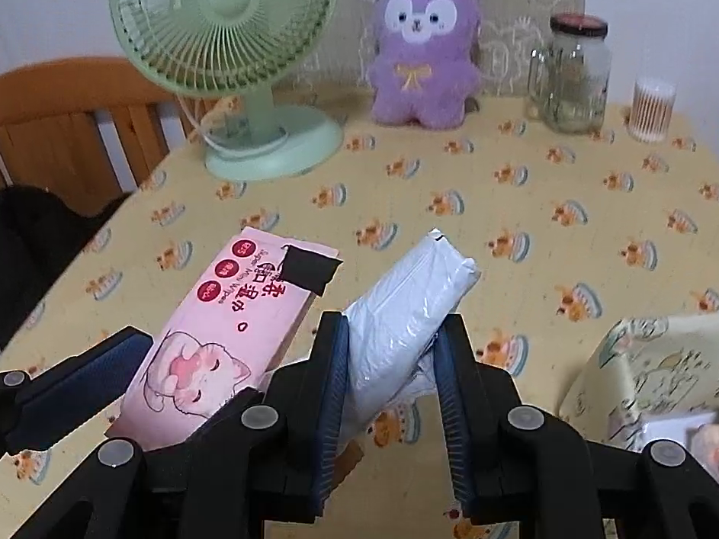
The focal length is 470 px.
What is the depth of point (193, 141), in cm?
61.3
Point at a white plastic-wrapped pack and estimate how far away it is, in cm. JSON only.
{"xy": [399, 313], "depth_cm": 11.7}
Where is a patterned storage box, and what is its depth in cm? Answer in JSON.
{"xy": [679, 365], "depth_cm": 19.7}
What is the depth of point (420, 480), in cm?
23.5
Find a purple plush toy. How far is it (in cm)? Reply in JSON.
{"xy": [425, 76], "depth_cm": 55.0}
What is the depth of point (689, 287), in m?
0.331
